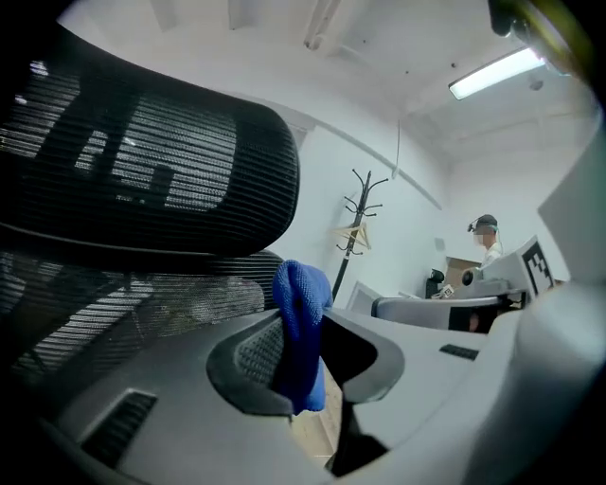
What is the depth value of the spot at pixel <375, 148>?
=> 1.302m
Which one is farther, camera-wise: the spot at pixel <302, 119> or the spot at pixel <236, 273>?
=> The spot at pixel <302, 119>
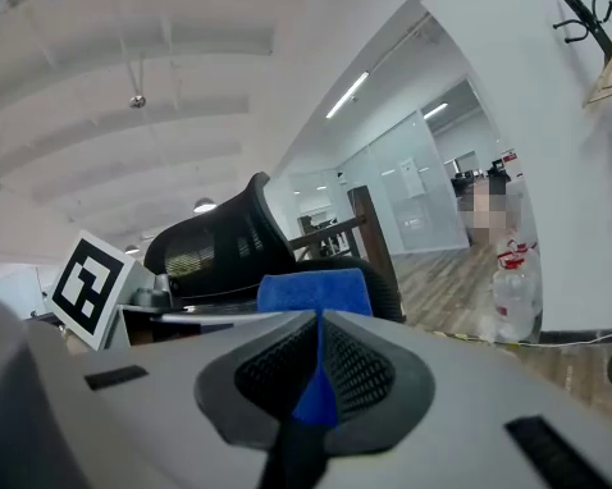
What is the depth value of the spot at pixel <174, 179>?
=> 4.303m
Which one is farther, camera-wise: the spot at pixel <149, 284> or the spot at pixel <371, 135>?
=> The spot at pixel <371, 135>
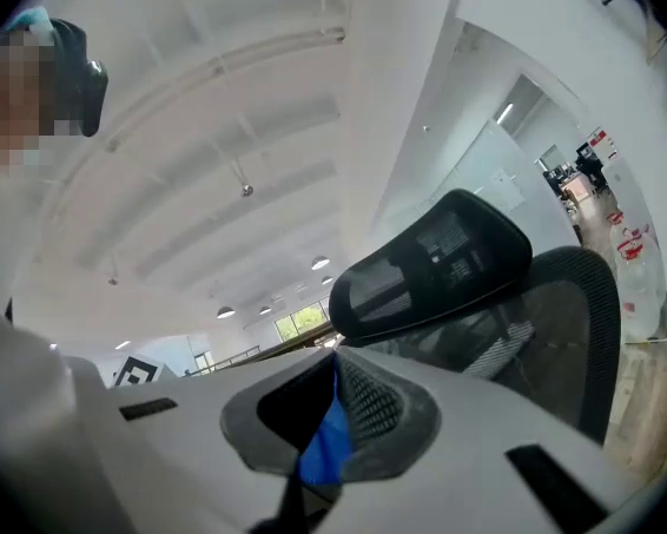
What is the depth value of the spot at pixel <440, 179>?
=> 3.397m
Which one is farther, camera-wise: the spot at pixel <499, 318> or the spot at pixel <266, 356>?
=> The spot at pixel <266, 356>
